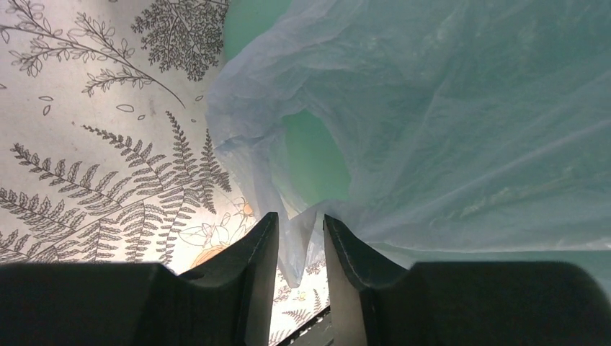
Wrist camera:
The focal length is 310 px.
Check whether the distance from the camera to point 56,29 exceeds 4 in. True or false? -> True
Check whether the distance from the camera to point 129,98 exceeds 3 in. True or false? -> True
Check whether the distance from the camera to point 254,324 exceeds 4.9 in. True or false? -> False
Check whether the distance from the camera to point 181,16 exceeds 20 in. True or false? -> False
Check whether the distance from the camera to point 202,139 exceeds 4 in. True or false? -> True
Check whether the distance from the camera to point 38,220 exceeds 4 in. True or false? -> True
